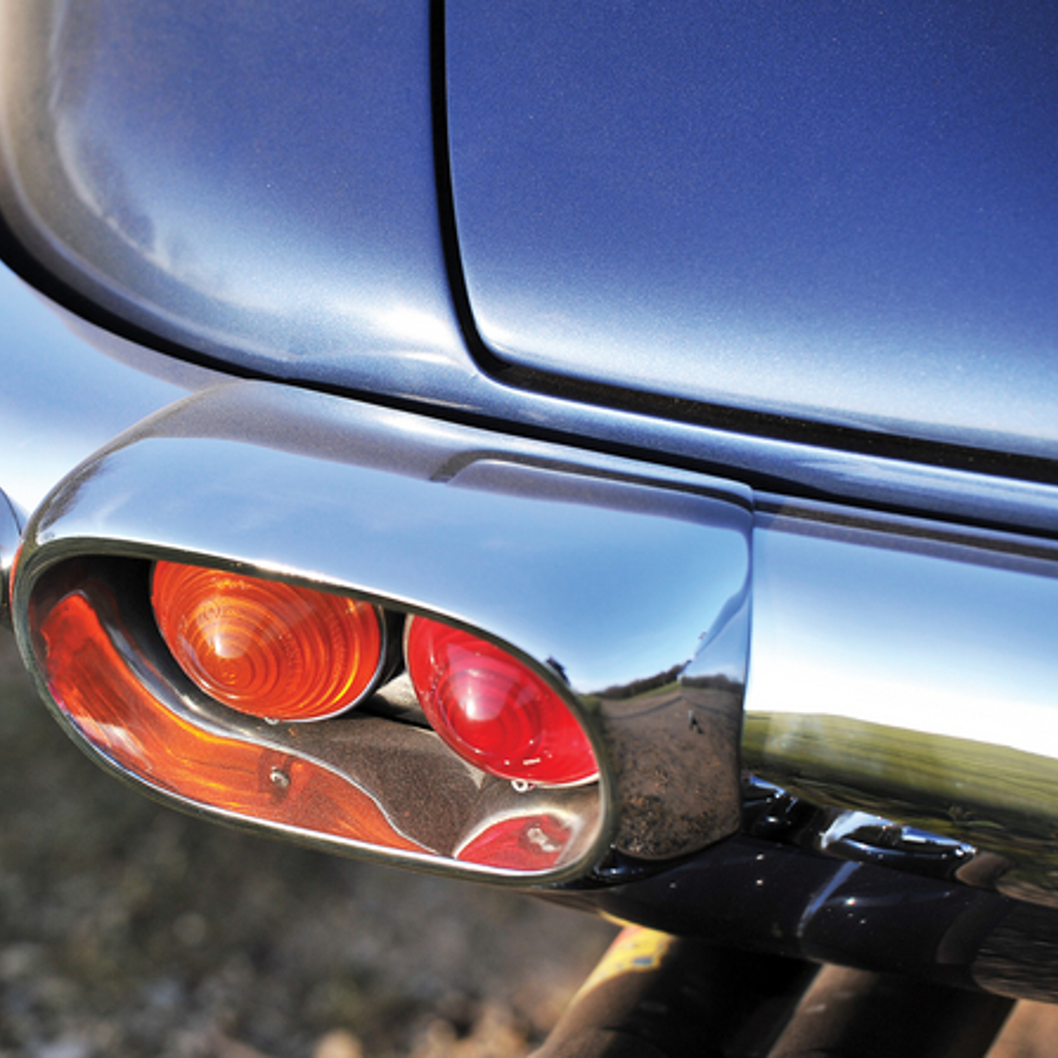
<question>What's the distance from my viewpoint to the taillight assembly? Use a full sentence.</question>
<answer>The taillight assembly has a depth from the camera of 20.5 inches.</answer>
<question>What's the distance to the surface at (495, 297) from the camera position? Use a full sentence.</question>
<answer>Relative to the camera, the surface at (495, 297) sits at a depth of 21.3 inches.</answer>
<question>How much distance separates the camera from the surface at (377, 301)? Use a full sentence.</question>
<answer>The image puts the surface at (377, 301) at a depth of 21.5 inches.</answer>
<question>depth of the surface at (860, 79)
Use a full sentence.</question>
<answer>Relative to the camera, the surface at (860, 79) sits at a depth of 21.3 inches.</answer>
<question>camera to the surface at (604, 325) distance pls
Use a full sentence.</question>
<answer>From where the picture was taken, the surface at (604, 325) is about 20.9 inches away.</answer>
